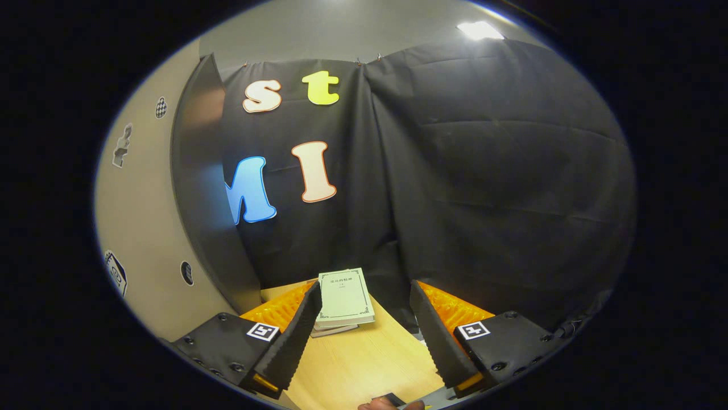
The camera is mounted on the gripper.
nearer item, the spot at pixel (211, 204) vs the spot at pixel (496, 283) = spot at pixel (211, 204)
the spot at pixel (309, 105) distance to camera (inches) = 29.4
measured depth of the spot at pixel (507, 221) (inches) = 19.3
